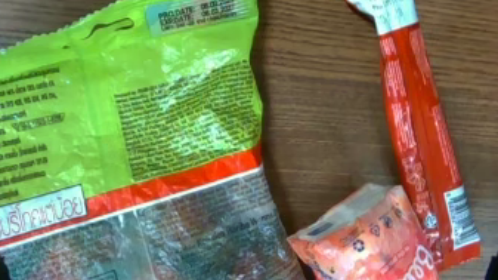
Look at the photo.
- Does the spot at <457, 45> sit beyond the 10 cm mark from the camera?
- Yes
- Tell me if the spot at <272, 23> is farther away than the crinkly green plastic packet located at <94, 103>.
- Yes
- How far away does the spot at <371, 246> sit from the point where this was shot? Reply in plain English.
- In this image, the depth of the spot at <371, 246> is roughly 19.1 cm.
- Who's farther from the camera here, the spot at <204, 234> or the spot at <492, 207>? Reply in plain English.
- Of the spot at <204, 234> and the spot at <492, 207>, the more distant from the viewpoint is the spot at <492, 207>.
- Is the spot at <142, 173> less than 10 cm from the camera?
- No
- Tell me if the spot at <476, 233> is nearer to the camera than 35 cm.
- Yes
